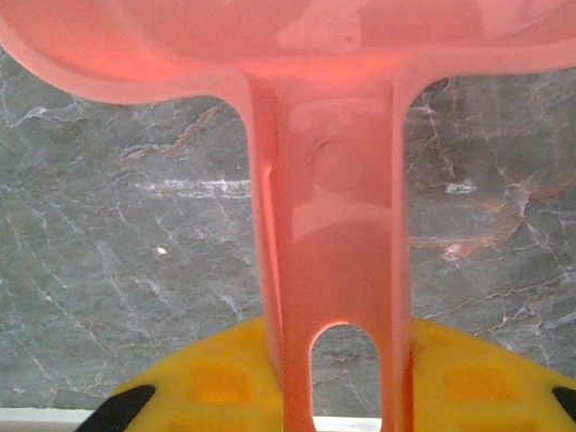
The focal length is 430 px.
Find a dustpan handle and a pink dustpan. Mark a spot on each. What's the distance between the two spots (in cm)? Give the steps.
Dustpan handle: at (324, 137), depth ≈ 7.3 cm
Pink dustpan: at (315, 23), depth ≈ 10.5 cm
Gap in the image plane ≈ 3.1 cm
Depth gap = 10.5 - 7.3 = 3.2 cm
Distance = √(gap in the image plane² + depth gap²) = √(3.1² + 3.2²) = 4.5 cm
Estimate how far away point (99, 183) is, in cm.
13.7
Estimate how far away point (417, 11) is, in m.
0.10
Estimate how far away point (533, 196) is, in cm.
12.7
